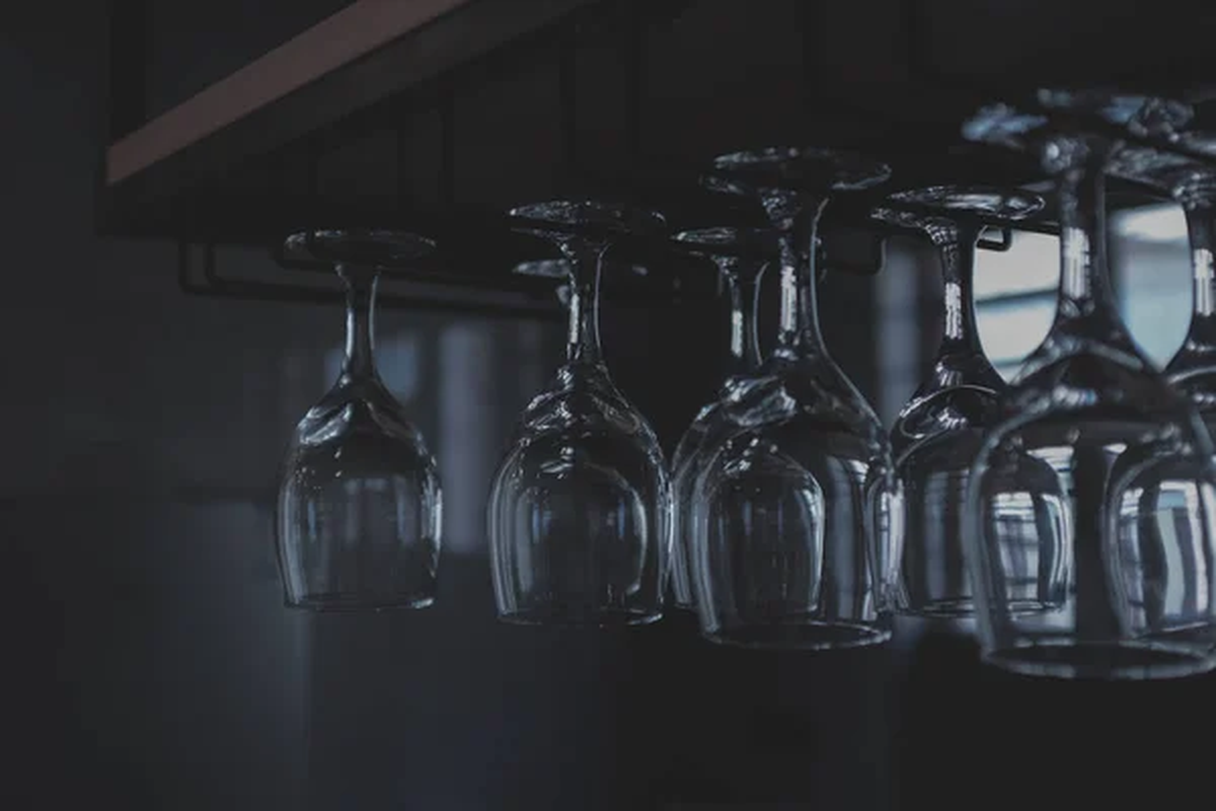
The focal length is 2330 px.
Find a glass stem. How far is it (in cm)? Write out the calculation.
Location: (1085, 248)
Endpoints: (1085, 151), (1091, 333)
Apparent size = √((1091 - 1085)² + (333 - 151)²) = 182 px
Real size ≈ 6.3 cm
Distance = focal length · real size / apparent size = 2330 · 6.3 / 182 = 80.7 cm
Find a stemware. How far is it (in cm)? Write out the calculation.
Location: (795, 453)
Endpoints: (795, 647), (799, 149)
Apparent size = √((799 - 795)² + (647 - 149)²) = 498 px
Real size ≈ 19.4 cm
Distance = focal length · real size / apparent size = 2330 · 19.4 / 498 = 90.8 cm
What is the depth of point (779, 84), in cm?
95.3
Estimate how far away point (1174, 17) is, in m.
0.786
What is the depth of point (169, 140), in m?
1.171
